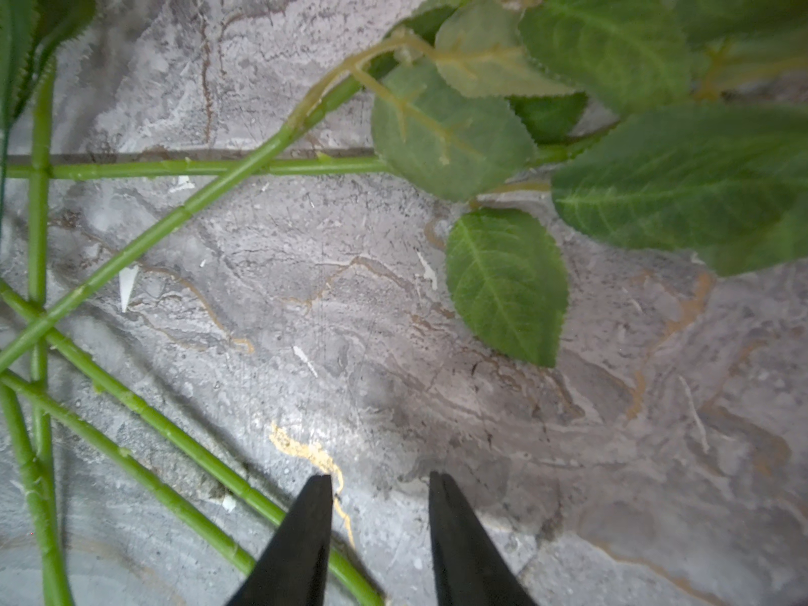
To look directly at the smooth stem at pixel 37,487, should a person sharing the camera's viewpoint turn right or left? -> left
Placing cropped thumbnails of the long green stem at pixel 343,571 and the smooth stem at pixel 37,487 side by side in their original left-to-right order, which would be at the left end, the long green stem at pixel 343,571 or the smooth stem at pixel 37,487? -> the smooth stem
